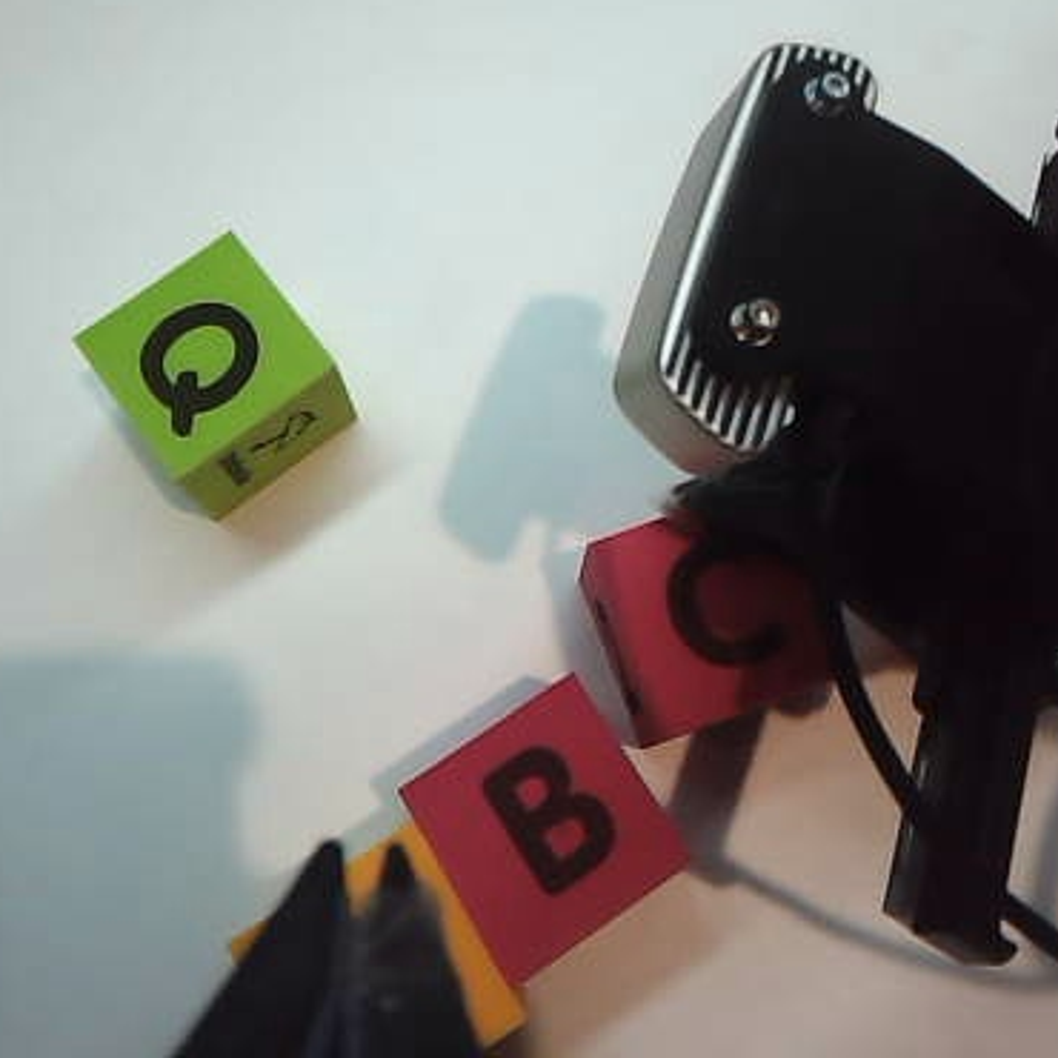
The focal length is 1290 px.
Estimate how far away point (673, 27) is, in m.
0.428
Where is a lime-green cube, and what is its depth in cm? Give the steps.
Position in the image: (210, 358)
Endpoints: (155, 280), (286, 468)
Size in pixels = √((286 - 155)² + (468 - 280)²) = 229 px
True size ≈ 6.6 cm
Distance from the camera = focal length · true size / size in pixels = 1290 · 6.6 / 229 = 37.2 cm
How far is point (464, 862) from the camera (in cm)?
30.2
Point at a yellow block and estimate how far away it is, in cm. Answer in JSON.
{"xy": [496, 1007], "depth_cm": 29.3}
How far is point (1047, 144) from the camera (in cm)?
40.9
